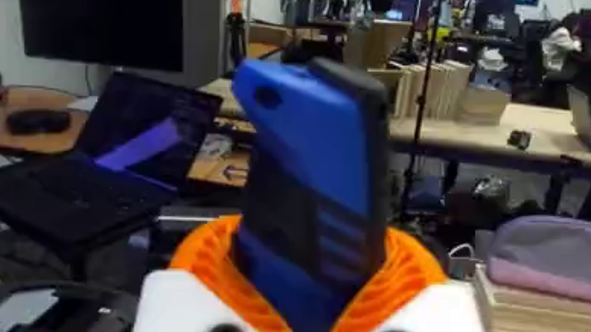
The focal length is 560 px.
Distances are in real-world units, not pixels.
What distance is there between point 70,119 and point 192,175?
55.4cm

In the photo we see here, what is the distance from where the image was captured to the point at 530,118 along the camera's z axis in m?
2.594

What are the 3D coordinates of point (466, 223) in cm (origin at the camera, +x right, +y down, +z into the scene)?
(83.1, 27.9, 269.1)

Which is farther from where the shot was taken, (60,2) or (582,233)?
(60,2)

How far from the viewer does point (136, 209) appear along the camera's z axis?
0.914 m

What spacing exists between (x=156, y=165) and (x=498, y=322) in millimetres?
645

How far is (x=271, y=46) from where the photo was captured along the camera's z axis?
13.840ft

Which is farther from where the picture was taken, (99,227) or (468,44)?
(468,44)

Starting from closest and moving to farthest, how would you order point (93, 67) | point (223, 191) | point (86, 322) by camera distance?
point (86, 322), point (223, 191), point (93, 67)

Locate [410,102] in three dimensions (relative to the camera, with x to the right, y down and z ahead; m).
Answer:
(0.476, -0.261, 2.316)

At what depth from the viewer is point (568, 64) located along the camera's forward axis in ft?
16.863

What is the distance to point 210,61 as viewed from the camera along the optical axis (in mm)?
3108

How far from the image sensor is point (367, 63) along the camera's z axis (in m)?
2.313

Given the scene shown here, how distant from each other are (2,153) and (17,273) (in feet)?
2.843

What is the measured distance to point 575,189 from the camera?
290.7cm

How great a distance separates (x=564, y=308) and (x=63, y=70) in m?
2.461

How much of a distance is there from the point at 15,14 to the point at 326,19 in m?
1.987

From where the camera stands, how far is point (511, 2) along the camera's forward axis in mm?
5898

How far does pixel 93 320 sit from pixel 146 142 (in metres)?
0.737

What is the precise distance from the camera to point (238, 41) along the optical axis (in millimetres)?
3188

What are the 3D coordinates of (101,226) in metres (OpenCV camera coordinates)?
(-0.298, 0.093, 0.853)

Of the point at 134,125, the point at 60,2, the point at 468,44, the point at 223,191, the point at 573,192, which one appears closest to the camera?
the point at 134,125

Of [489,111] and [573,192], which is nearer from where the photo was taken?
[489,111]
